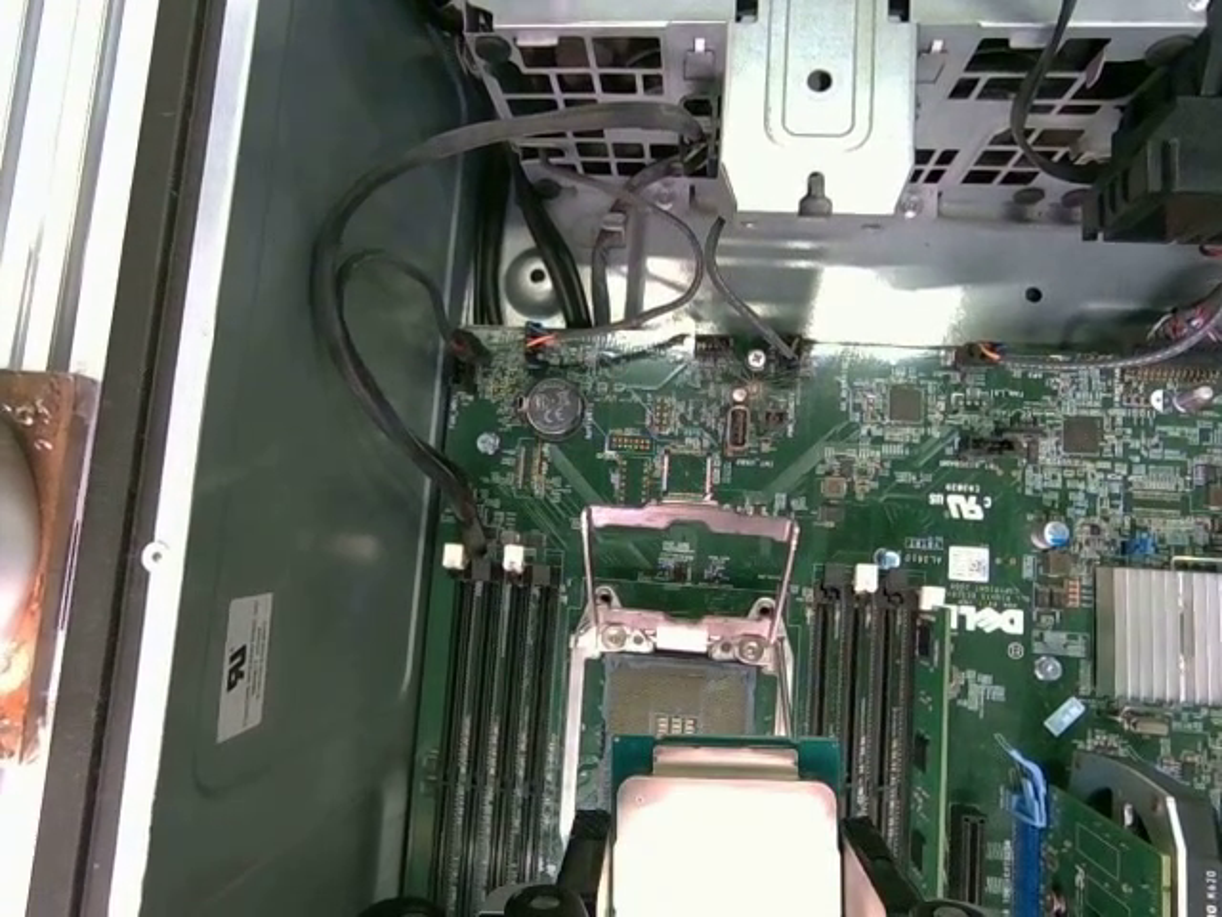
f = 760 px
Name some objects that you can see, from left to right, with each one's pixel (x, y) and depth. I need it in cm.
- black cable: [344, 354]; 18.5 cm
- black memory slot: [466, 593]; 26.6 cm
- black cable: [493, 184]; 30.3 cm
- black memory slot: [503, 866]; 25.6 cm
- black memory slot: [545, 616]; 26.4 cm
- black cable: [568, 287]; 29.2 cm
- black cable: [600, 297]; 29.4 cm
- black memory slot: [821, 616]; 25.4 cm
- black memory slot: [848, 627]; 25.2 cm
- black memory slot: [865, 698]; 24.9 cm
- black memory slot: [881, 681]; 24.9 cm
- black memory slot: [904, 610]; 24.8 cm
- green expansion card: [949, 575]; 25.4 cm
- black cable: [1024, 100]; 21.0 cm
- silver heatsink: [1158, 631]; 23.4 cm
- black cable: [1190, 341]; 24.1 cm

